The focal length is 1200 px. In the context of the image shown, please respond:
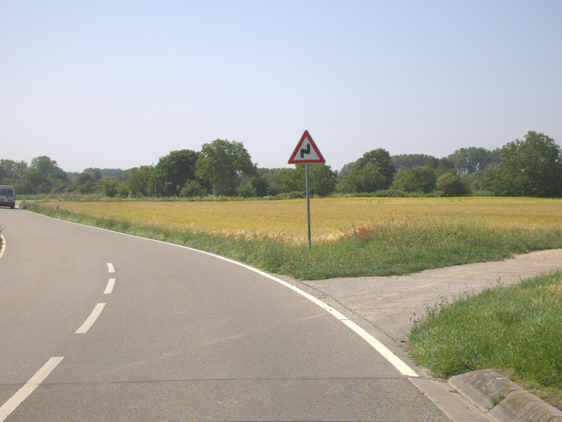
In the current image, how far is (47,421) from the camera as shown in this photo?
818 centimetres

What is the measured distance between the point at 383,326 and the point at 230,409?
5278 millimetres

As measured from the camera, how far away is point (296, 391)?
923cm

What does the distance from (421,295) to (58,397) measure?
8766 mm

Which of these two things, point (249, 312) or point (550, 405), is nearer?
point (550, 405)

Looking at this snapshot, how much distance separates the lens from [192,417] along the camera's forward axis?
825 cm

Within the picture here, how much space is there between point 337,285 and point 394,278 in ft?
3.52

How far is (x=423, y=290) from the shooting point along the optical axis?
17.8m

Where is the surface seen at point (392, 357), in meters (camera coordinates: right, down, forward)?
(1.03, 1.34, 11.14)

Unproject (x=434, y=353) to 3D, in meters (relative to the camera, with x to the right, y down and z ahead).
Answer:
(1.38, 1.27, 10.79)

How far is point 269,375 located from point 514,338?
242 centimetres

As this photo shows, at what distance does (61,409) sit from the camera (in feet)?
28.2

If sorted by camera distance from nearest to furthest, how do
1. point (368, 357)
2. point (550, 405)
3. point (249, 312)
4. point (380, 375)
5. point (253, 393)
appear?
point (550, 405) < point (253, 393) < point (380, 375) < point (368, 357) < point (249, 312)

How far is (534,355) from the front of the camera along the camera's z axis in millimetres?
9011

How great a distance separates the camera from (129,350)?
1184 centimetres

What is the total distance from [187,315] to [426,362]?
17.1ft

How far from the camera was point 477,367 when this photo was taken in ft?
31.9

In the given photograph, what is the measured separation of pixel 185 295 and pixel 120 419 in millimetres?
10391

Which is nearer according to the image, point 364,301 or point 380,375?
point 380,375

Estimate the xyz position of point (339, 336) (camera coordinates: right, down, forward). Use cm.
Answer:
(62, 132, 1283)

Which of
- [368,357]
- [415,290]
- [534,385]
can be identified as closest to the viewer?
[534,385]

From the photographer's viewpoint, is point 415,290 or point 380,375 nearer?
point 380,375

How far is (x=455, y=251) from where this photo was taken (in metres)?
22.7
